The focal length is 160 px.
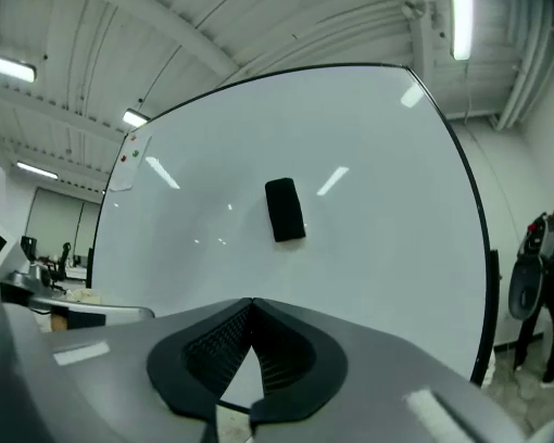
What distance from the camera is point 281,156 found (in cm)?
32.1

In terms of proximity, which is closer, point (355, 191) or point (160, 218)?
point (355, 191)

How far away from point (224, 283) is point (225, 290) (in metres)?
0.012

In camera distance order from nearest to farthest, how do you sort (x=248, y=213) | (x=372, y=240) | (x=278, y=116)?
1. (x=372, y=240)
2. (x=248, y=213)
3. (x=278, y=116)

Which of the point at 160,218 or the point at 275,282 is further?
the point at 160,218

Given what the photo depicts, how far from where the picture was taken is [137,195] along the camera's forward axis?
0.399 meters

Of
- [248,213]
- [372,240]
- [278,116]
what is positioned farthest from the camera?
[278,116]

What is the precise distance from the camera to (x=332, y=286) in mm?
247

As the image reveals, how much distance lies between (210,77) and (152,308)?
198.6cm

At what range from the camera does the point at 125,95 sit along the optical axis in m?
1.169

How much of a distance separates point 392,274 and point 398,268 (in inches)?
0.50

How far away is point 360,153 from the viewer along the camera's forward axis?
29.1 centimetres

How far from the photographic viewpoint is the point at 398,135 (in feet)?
0.934

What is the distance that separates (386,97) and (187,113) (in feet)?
1.913

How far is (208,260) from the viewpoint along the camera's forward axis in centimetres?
29.8

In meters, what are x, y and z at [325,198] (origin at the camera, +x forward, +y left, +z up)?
(0.283, -0.085, 0.041)

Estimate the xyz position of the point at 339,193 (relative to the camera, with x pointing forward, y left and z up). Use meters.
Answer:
(0.280, -0.109, 0.048)

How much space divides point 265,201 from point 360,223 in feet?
0.555

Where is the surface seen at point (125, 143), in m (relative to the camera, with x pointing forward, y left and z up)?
(0.520, 0.672, 0.361)

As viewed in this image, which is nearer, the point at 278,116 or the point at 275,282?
the point at 275,282

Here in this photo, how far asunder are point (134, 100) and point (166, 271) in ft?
7.791

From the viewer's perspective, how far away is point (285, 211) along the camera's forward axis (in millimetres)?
267

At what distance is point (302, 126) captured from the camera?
331 millimetres
